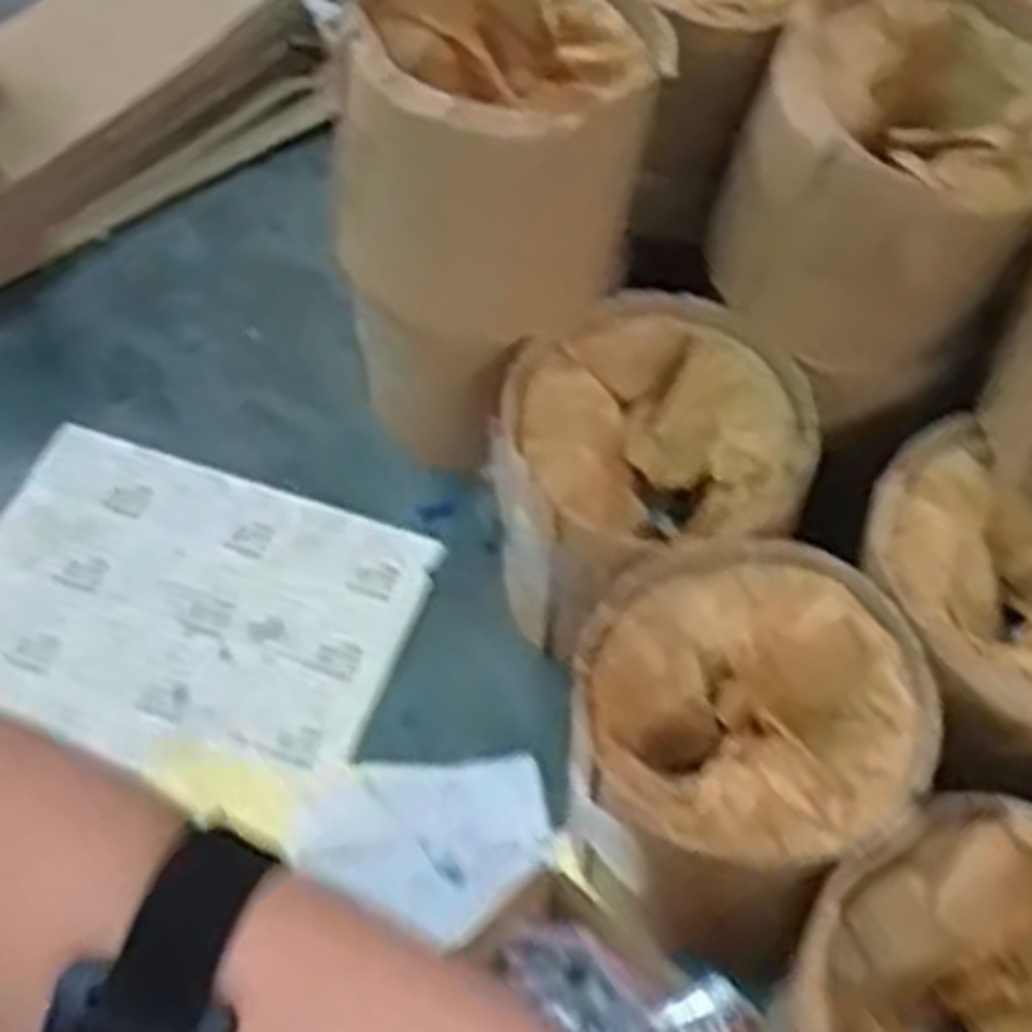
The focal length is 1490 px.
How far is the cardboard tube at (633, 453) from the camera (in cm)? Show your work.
Endpoints: (501, 567), (811, 394)
True span ≈ 14.6 cm
Span in the image = √((811 − 501)² + (567 − 394)²) = 355 px
Depth = focal length × true span ÷ span in the image = 1490 × 14.6 ÷ 355 = 61.3 cm
